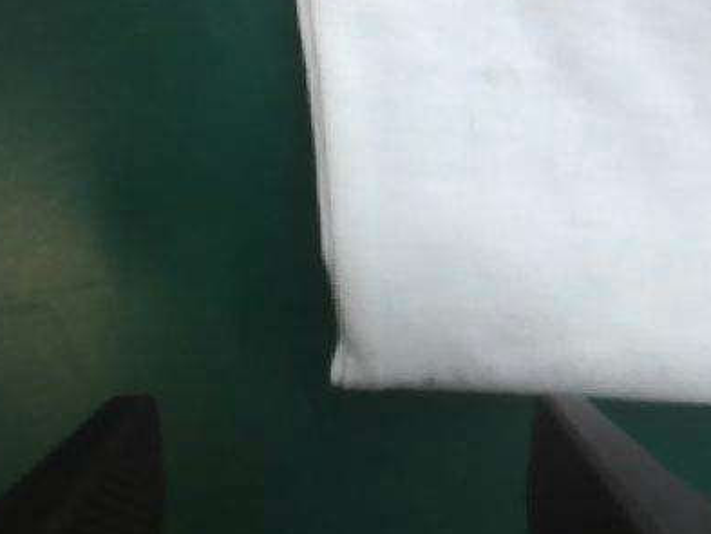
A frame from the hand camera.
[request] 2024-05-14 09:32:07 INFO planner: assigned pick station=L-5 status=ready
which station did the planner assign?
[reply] The planner assigned station L-5.
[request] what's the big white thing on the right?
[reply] It looks like a piece of white fabric, possibly folded.
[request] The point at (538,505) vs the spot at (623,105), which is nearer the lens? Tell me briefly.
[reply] The point at (538,505).
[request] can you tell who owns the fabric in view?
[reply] No, the photo doesn't show anything that says who owns it.
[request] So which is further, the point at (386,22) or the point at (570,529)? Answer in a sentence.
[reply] The point at (386,22) is deeper.
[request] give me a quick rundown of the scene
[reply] A pale piece of fabric lies on a dark green surface, with one of its corners near the middle of the view. Two dark, blurry gripper fingers poke in at the bottom left and bottom right.
